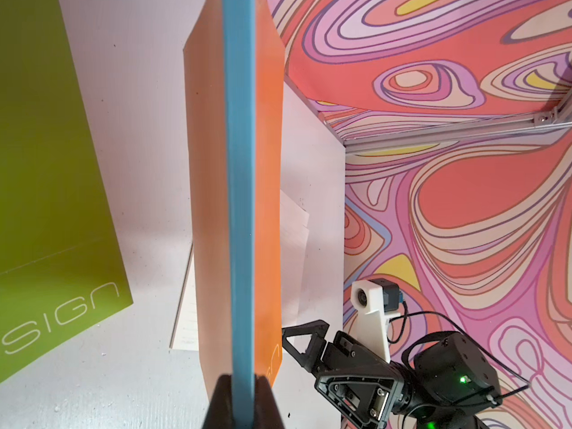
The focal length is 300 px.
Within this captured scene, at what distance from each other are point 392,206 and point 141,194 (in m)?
0.758

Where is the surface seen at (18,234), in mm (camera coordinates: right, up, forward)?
(-153, -11, 149)

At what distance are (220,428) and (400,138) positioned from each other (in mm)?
916

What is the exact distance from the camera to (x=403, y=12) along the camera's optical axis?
0.460 m

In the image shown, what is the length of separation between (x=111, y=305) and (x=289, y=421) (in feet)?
1.444

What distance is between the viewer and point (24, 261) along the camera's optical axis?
15.2 centimetres

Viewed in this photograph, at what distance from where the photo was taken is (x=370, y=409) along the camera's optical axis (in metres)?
0.320

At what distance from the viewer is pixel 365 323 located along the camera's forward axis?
38.5 centimetres

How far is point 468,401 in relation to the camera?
37.9cm

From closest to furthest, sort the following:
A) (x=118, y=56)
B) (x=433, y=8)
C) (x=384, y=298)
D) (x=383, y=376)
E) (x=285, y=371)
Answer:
(x=118, y=56)
(x=383, y=376)
(x=384, y=298)
(x=433, y=8)
(x=285, y=371)

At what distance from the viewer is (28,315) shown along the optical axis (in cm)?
15.3

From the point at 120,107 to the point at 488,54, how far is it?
0.600 meters

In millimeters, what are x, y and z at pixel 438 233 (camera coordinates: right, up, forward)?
(376, -46, 834)

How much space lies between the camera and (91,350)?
20.3 centimetres

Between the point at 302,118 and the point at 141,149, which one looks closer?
the point at 141,149

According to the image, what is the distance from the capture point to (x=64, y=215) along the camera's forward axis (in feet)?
0.570

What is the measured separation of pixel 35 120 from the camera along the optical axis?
16.0 cm

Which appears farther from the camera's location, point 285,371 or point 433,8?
point 285,371

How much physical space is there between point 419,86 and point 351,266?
46.5 centimetres

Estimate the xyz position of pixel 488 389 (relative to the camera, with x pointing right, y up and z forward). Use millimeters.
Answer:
(221, -184, 370)

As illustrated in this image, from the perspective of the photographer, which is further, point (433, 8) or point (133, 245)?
point (433, 8)

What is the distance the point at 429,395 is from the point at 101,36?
0.504 meters

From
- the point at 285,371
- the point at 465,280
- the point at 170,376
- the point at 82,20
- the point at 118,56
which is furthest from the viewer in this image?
the point at 465,280
